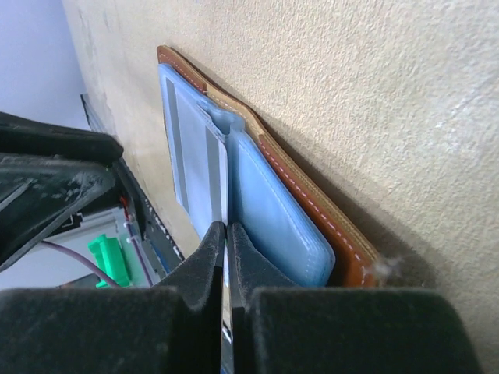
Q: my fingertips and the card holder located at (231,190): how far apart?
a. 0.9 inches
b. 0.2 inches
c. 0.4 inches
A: a.
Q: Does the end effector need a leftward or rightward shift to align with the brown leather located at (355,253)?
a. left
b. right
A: b.
